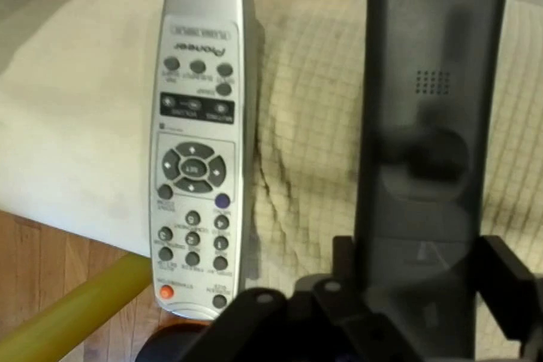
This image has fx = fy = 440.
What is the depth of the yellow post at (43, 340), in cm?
53.5
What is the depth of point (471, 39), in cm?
15.5
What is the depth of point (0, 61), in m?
0.229
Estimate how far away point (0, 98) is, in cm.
23.4
